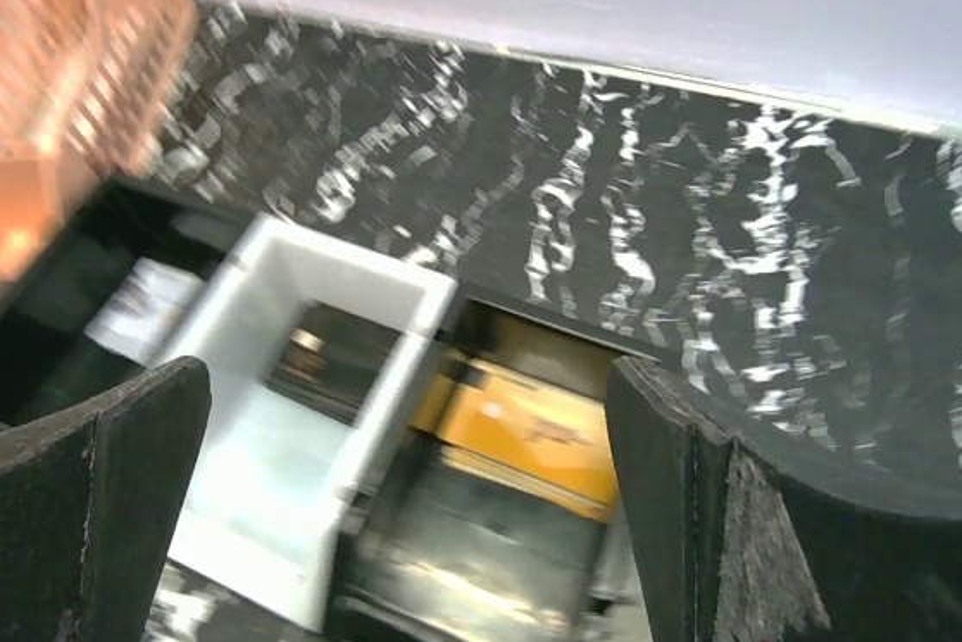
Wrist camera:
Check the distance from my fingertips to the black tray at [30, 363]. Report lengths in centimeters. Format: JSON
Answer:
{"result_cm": 35.2}
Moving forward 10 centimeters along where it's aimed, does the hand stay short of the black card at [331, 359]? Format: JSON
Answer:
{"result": true}
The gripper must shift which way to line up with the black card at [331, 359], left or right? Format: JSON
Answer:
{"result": "left"}
